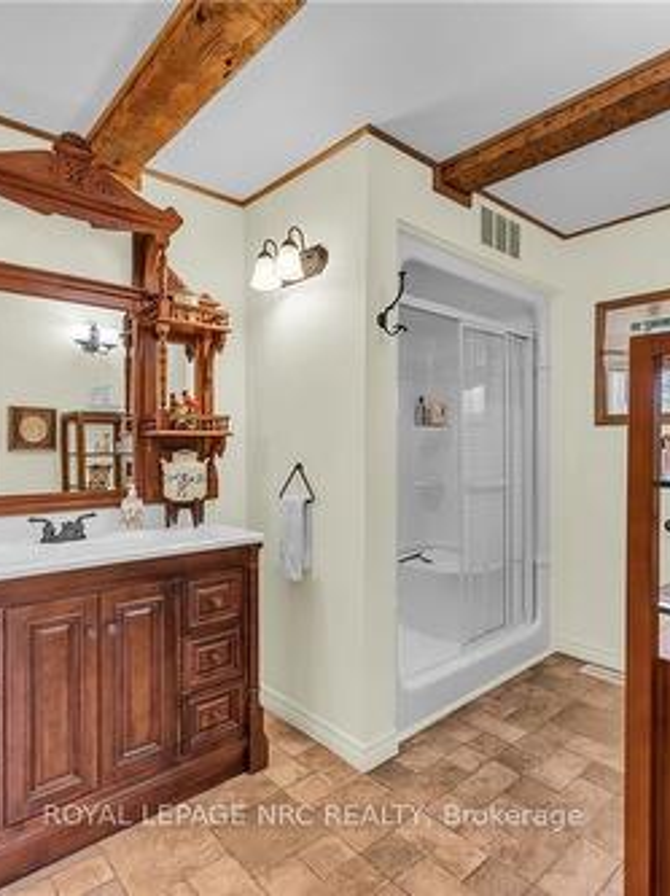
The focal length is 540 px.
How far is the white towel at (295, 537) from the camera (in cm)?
238.9
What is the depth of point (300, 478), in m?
2.45
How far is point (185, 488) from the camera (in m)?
2.36
